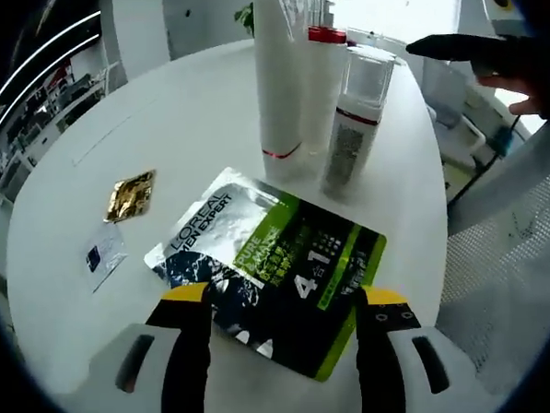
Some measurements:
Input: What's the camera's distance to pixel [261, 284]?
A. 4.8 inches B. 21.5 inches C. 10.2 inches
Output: A.
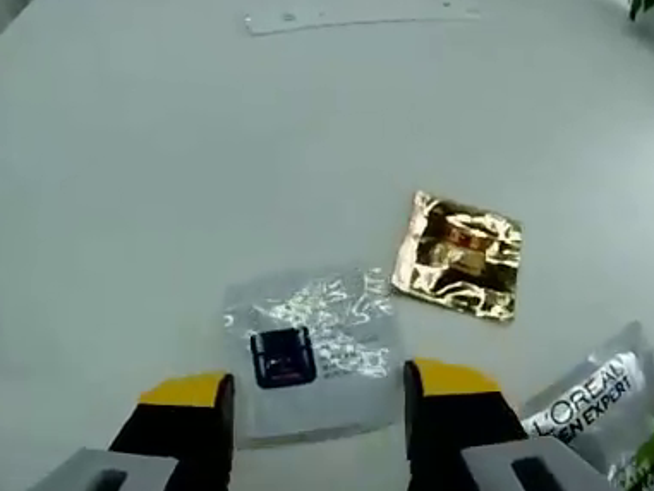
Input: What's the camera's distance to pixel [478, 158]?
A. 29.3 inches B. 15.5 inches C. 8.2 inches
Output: C.
